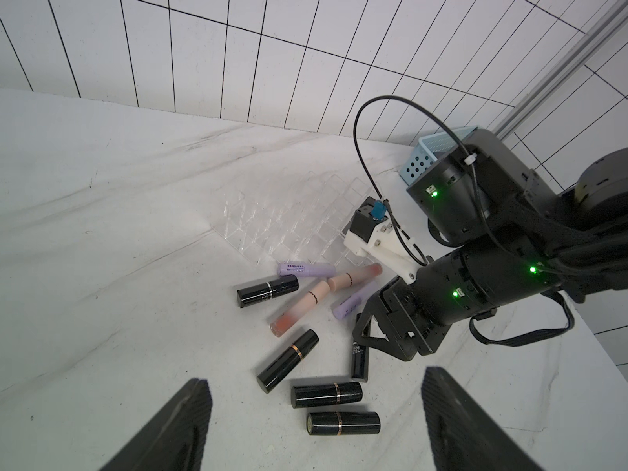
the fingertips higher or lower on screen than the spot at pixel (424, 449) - higher
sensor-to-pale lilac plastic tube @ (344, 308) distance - 34.7 cm
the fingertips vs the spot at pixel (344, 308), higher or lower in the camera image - lower
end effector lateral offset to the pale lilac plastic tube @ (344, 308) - 5.7 cm to the right
